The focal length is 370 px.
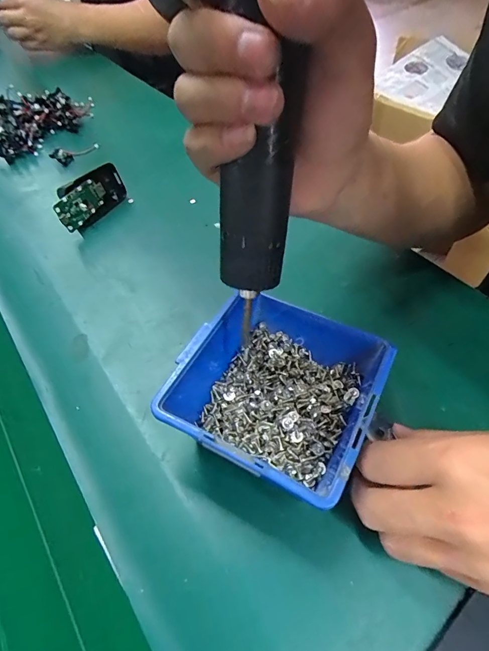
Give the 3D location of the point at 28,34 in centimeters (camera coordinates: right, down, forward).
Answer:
(-39.8, -53.7, 68.6)

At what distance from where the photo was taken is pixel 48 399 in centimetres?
28.1

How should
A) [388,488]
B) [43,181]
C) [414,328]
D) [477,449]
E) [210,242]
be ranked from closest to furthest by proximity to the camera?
[477,449], [388,488], [414,328], [210,242], [43,181]

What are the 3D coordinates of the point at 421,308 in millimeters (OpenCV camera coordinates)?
(154, -15, 324)

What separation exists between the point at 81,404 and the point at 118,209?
24.2cm

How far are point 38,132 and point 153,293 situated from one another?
14.38 inches

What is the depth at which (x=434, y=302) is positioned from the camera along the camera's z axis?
1.067ft

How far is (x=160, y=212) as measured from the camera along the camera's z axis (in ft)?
1.41

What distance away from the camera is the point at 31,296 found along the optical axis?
0.35 metres

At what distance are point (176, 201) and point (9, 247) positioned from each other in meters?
0.19

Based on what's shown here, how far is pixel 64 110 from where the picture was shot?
0.53m

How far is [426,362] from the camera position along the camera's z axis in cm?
29.1

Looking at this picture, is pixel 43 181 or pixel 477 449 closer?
pixel 477 449

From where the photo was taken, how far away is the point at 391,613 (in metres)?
0.20

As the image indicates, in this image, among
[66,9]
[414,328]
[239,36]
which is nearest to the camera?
[239,36]

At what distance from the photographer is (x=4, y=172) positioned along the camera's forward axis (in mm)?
487

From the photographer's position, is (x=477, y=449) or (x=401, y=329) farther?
(x=401, y=329)

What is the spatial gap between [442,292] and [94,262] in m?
0.33

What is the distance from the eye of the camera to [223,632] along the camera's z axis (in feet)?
0.64

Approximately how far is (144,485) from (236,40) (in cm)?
23.8

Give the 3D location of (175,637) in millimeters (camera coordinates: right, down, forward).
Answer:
(-36, 161, 192)

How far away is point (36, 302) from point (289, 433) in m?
0.26

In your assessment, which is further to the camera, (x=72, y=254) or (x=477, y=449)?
(x=72, y=254)
